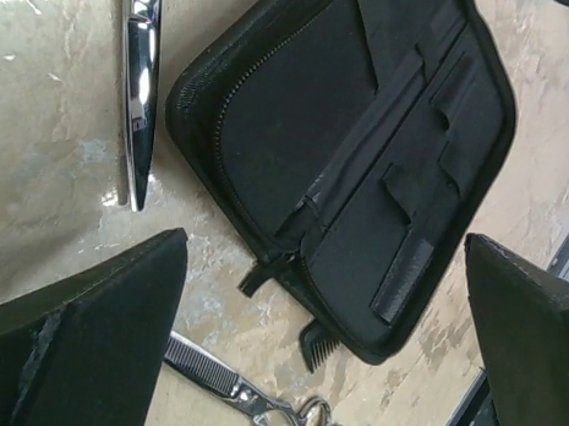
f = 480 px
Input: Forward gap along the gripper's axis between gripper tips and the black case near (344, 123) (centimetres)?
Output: 9.1
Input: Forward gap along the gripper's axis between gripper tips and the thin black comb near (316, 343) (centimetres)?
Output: 1.8
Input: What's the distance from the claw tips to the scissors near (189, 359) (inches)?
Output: 3.4
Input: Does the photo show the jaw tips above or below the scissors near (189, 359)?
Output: above
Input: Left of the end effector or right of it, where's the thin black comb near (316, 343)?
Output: left
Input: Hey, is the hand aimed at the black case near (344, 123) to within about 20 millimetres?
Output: nope
